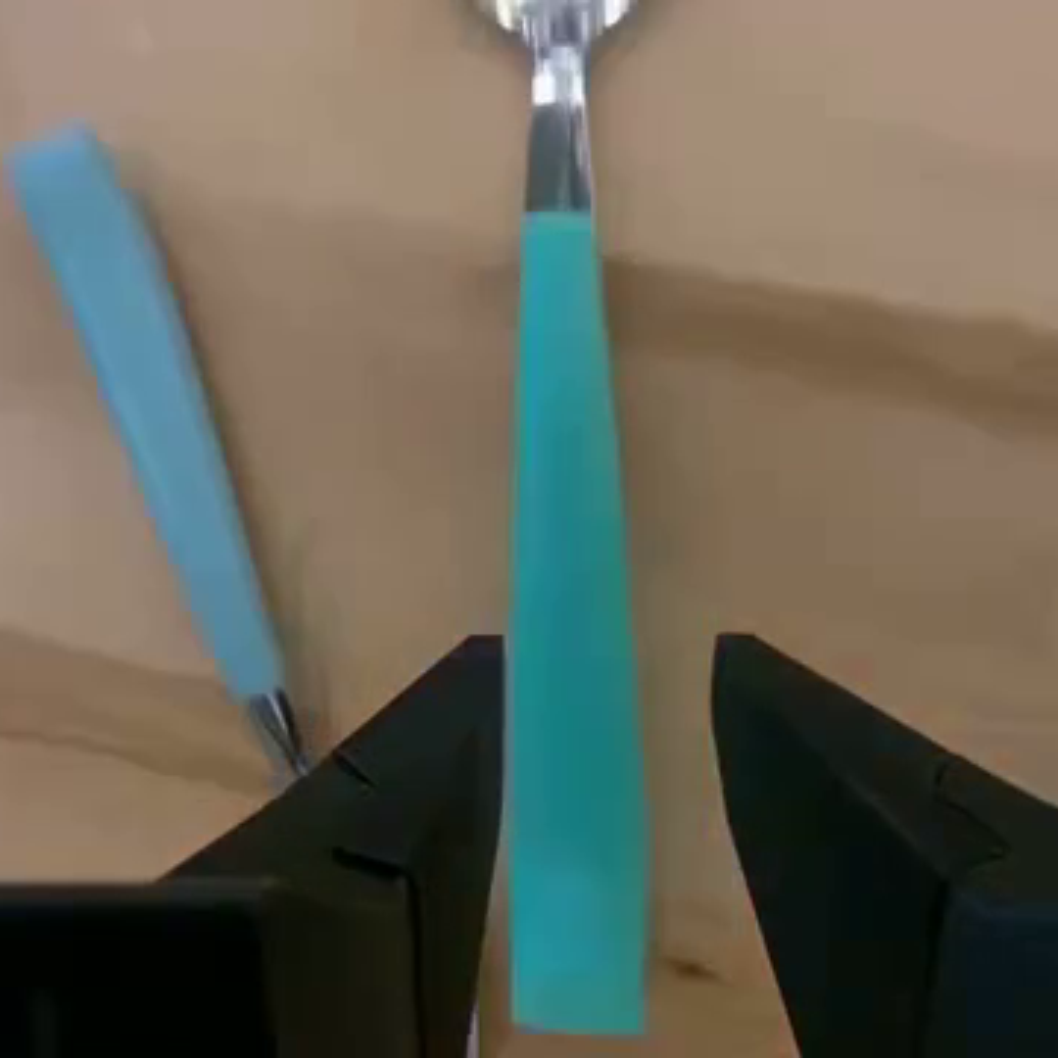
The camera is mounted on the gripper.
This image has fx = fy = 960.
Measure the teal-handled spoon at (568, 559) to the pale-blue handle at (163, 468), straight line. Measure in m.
0.064 metres
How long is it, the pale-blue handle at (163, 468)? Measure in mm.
90 millimetres
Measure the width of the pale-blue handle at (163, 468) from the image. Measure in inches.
0.6 inches
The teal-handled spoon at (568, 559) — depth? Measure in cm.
13.0 centimetres
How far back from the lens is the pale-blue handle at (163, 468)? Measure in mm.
145 millimetres
